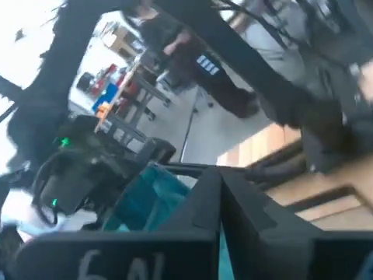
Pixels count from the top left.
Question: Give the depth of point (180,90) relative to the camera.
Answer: 3424 mm

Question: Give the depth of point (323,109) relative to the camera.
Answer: 375 mm

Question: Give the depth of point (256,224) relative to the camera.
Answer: 62 mm

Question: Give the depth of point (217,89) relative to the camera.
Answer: 2200 mm

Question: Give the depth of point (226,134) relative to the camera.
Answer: 2607 mm

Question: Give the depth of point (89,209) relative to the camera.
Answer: 302 mm

